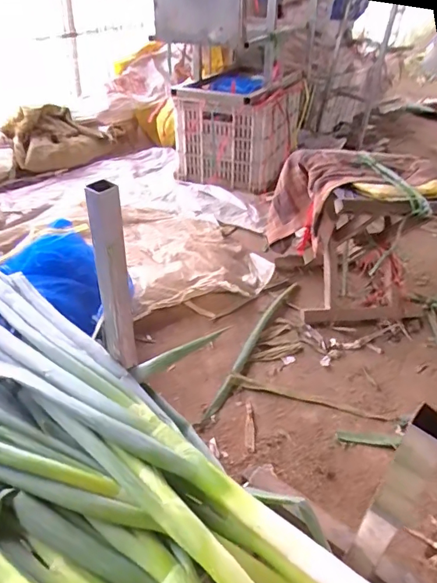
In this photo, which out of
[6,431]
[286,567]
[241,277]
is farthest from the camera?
[241,277]

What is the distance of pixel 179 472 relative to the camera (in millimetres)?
455

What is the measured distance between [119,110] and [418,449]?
152.5 centimetres

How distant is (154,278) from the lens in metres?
1.13

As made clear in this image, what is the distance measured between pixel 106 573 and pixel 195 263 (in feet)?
2.69

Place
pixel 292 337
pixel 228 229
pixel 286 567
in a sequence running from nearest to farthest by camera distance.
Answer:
pixel 286 567 → pixel 292 337 → pixel 228 229

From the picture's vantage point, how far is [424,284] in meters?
1.24

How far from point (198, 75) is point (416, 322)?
1.23 metres

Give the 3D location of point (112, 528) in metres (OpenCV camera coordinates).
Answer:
(-0.100, 0.223, 0.421)

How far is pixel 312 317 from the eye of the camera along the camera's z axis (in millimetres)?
1065

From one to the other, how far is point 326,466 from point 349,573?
14.87 inches

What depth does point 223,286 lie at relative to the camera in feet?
3.54

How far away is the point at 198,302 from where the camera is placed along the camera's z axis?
1.10 meters

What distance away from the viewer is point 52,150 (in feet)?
5.21

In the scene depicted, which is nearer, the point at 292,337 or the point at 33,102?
the point at 292,337

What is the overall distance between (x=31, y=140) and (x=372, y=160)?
1.12m

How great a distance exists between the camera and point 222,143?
1545mm

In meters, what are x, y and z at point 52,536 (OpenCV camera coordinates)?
(-0.156, 0.230, 0.421)

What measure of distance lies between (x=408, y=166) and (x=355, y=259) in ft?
0.88

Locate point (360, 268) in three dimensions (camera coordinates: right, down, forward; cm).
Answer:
(39.0, -6.3, 123.1)

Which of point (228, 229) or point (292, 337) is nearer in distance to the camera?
point (292, 337)

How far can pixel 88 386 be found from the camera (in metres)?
0.53

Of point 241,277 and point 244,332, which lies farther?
point 241,277
